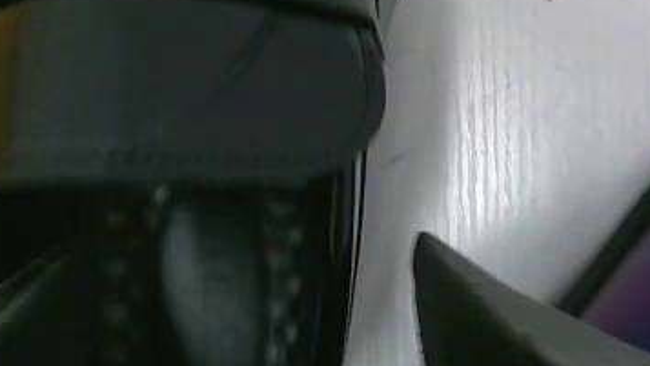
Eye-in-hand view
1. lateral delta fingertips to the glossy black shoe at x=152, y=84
left by 15 mm
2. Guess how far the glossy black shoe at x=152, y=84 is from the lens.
112 mm
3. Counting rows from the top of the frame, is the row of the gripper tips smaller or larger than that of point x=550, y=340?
smaller
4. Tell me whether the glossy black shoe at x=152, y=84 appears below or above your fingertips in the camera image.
above
